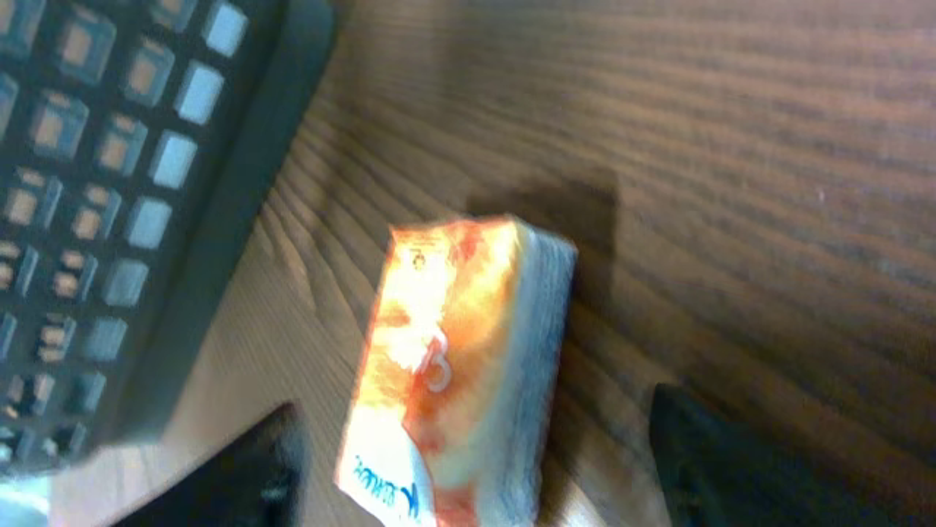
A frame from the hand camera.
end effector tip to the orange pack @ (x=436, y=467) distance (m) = 0.008
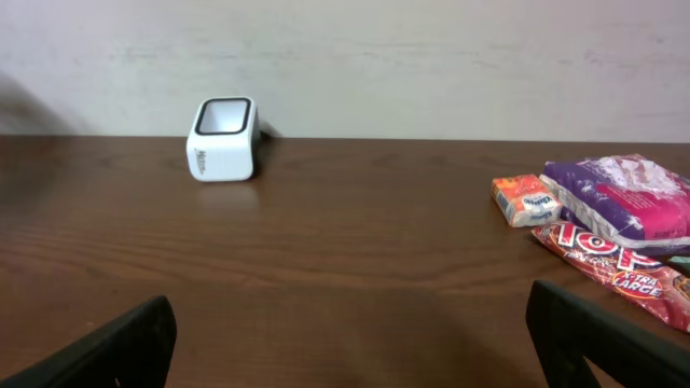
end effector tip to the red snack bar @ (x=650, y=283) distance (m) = 0.332
